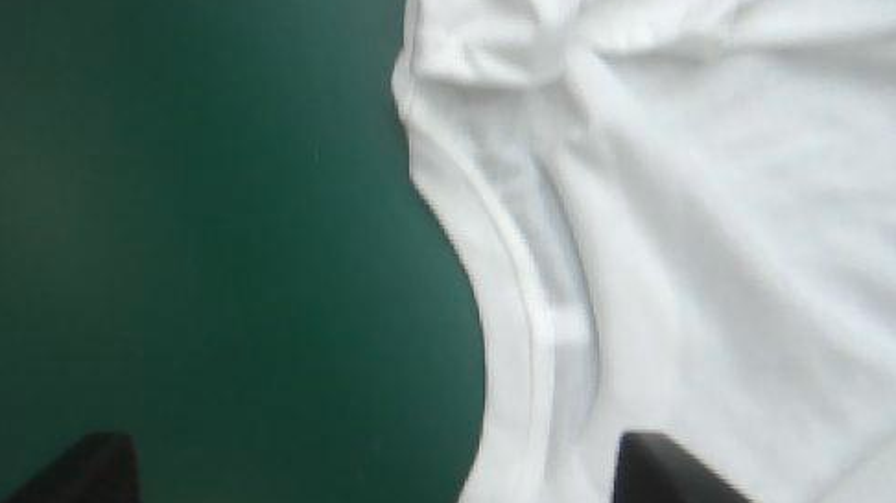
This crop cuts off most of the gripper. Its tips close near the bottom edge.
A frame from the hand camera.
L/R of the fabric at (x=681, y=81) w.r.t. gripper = right
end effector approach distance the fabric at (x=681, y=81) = 26.5 cm
